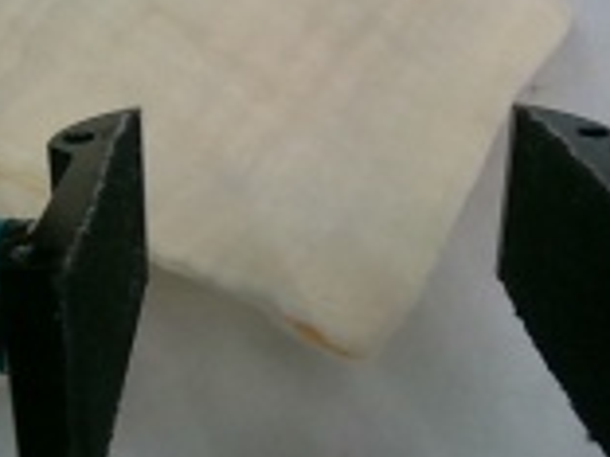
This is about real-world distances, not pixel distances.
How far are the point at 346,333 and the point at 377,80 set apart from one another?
5.1cm

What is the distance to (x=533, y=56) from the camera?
0.541 ft

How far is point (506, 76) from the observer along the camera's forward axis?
0.164 metres

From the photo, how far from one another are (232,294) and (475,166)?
1.94 inches

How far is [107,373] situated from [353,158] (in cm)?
8.6

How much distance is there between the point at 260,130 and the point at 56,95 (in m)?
0.043

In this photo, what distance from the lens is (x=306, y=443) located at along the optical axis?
0.140m

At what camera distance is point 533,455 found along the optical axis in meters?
0.135

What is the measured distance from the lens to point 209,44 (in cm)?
16.9

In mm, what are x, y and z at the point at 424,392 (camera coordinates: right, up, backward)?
(19, -26, -142)

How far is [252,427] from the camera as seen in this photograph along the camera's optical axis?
14.2cm

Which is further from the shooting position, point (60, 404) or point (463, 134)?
point (463, 134)

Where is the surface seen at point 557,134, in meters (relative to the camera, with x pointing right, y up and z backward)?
(0.027, 0.010, -0.093)

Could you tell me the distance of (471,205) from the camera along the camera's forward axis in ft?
0.516

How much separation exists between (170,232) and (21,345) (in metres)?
0.083

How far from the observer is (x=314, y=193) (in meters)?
0.158

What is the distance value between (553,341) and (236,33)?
0.327 ft

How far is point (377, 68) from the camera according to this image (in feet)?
0.549

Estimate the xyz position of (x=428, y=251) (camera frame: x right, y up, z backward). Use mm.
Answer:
(21, -4, -153)

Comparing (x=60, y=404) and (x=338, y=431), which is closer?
(x=60, y=404)
